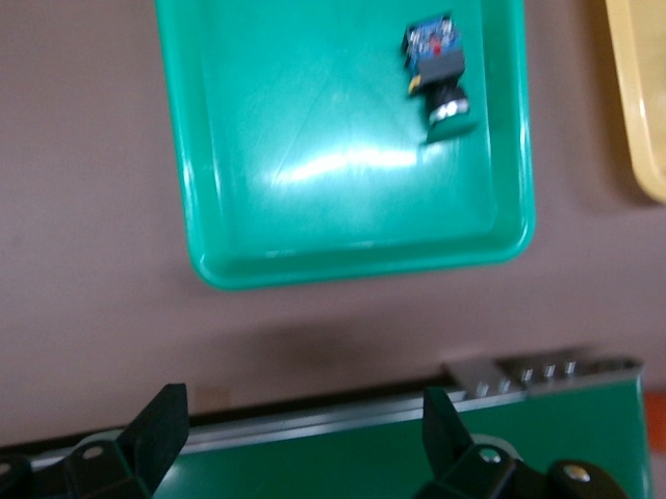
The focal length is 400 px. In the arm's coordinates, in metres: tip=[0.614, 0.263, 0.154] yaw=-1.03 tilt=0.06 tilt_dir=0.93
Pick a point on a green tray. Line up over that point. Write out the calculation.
Green tray: pixel (355, 264)
Where the gripper would land: (324, 313)
Error right in the image ~ 0.024 m
Error up in the image ~ 0.042 m
Image right, in the arm's axes = (cos(yaw), sin(yaw)) = (cos(-1.03), sin(-1.03)) = (0.515, -0.857)
Image up, in the arm's axes = (-sin(yaw), cos(yaw)) = (0.857, 0.515)
Move = error right * image right + error up * image up = 0.024 * (0.515, -0.857) + 0.042 * (0.857, 0.515) = (0.048, 0.001) m
Target = tip + move = (0.614, 0.263) + (0.048, 0.001) = (0.662, 0.264) m
Length of the move = sqrt(0.048**2 + 0.001**2) = 0.048 m
Already lined up (within 0.02 m)? 0.048 >= 0.02, so no
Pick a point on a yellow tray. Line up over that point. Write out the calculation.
Yellow tray: pixel (640, 104)
Where the gripper would land: (324, 313)
Error right in the image ~ 0.224 m
Error up in the image ~ 0.153 m
Image right, in the arm's axes = (cos(yaw), sin(yaw)) = (cos(-1.03), sin(-1.03)) = (0.515, -0.857)
Image up, in the arm's axes = (-sin(yaw), cos(yaw)) = (0.857, 0.515)
Move = error right * image right + error up * image up = 0.224 * (0.515, -0.857) + 0.153 * (0.857, 0.515) = (0.246, -0.113) m
Target = tip + move = (0.614, 0.263) + (0.246, -0.113) = (0.860, 0.150) m
Length of the move = sqrt(0.246**2 + (-0.113)**2) = 0.271 m
Already lined up (within 0.02 m)? 0.271 >= 0.02, so no
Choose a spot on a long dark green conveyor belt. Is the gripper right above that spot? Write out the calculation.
Long dark green conveyor belt: pixel (363, 457)
Where the gripper would land: (324, 313)
Error right in the image ~ 0.027 m
Error up in the image ~ -0.081 m
Image right, in the arm's axes = (cos(yaw), sin(yaw)) = (cos(-1.03), sin(-1.03)) = (0.515, -0.857)
Image up, in the arm's axes = (-sin(yaw), cos(yaw)) = (0.857, 0.515)
Move = error right * image right + error up * image up = 0.027 * (0.515, -0.857) + (-0.081) * (0.857, 0.515) = (-0.056, -0.065) m
Target = tip + move = (0.614, 0.263) + (-0.056, -0.065) = (0.558, 0.198) m
Length of the move = sqrt((-0.056)**2 + (-0.065)**2) = 0.086 m
Lined up (within 0.02 m)? 0.086 >= 0.02, so no
